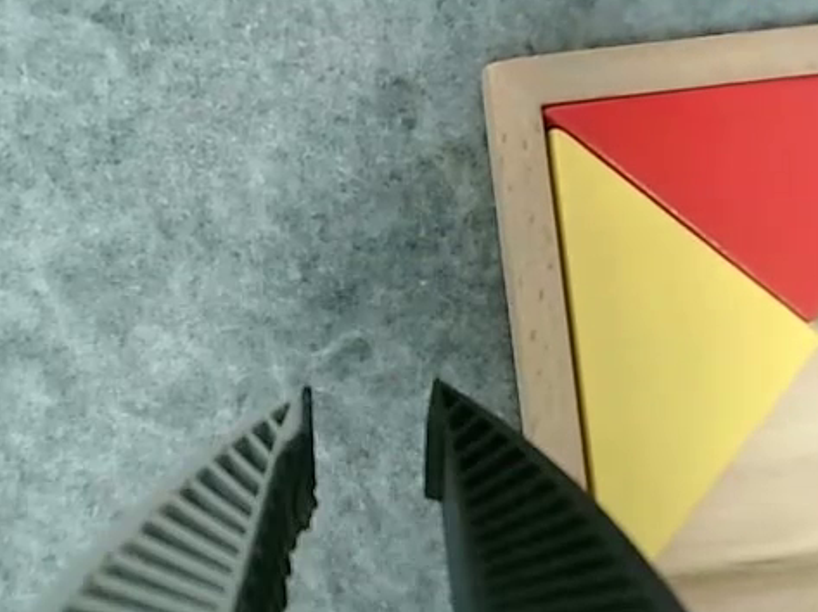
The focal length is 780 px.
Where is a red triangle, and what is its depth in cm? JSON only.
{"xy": [765, 156], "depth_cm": 15.7}
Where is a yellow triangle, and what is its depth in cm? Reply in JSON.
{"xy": [661, 344], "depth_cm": 15.5}
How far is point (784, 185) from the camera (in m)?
0.157
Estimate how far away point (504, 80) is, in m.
0.156
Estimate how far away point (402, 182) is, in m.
0.163
